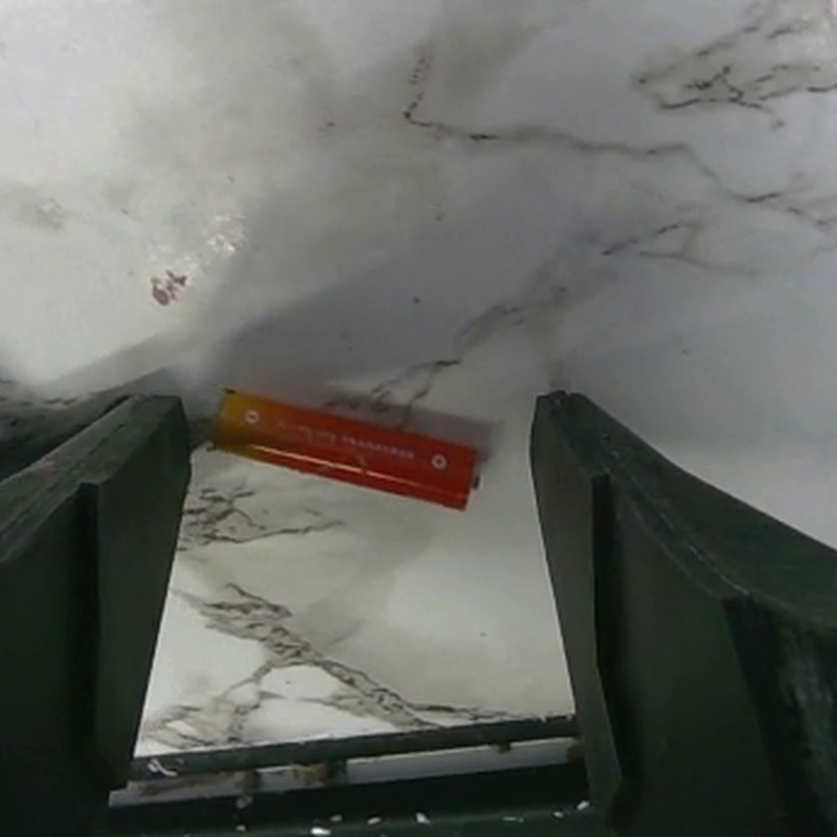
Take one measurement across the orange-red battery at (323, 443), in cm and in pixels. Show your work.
True size ≈ 4.4 cm
Edge pixels: (216, 418), (473, 480)
Size in pixels = √((473 − 216)² + (480 − 418)²) = 264 px
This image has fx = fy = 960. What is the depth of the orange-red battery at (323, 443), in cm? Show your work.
Depth = focal length × true size / size in pixels = 960 × 4.4 / 264 = 16.0 cm
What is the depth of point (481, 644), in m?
0.18
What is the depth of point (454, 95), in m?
0.13
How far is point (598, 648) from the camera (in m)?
0.10
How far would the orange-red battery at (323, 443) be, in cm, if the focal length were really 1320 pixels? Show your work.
Depth = focal length × true size / size in pixels = 1320 × 4.4 / 264 = 22.0 cm
